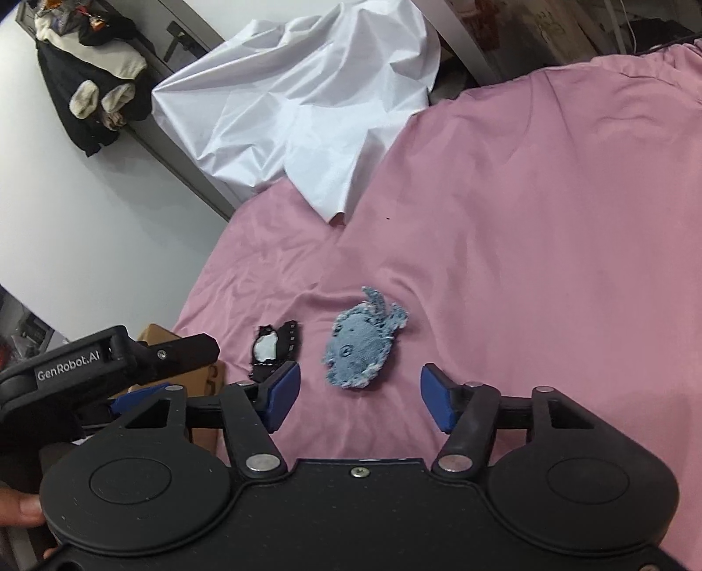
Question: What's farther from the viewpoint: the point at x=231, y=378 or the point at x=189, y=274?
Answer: point at x=189, y=274

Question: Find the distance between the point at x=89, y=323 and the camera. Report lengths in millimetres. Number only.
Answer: 1002

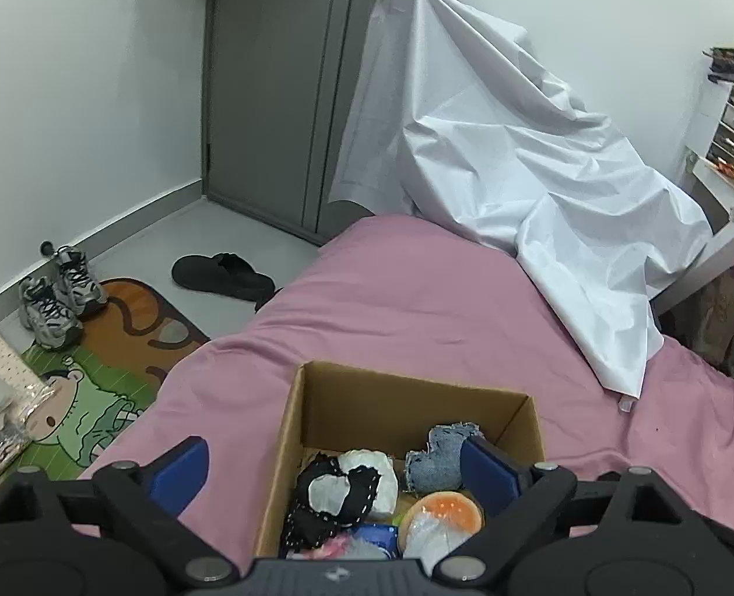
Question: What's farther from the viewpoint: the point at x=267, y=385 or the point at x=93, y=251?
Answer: point at x=93, y=251

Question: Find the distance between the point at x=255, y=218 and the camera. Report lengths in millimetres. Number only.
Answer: 1429

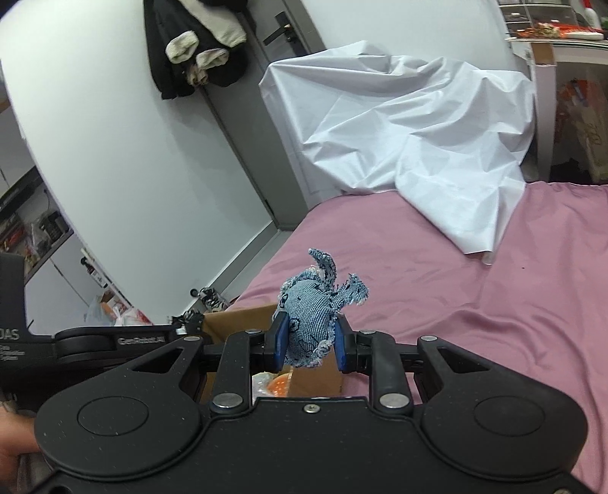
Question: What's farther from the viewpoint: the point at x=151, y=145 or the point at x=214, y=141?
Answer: point at x=214, y=141

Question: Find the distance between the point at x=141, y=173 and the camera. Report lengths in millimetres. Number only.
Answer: 1096

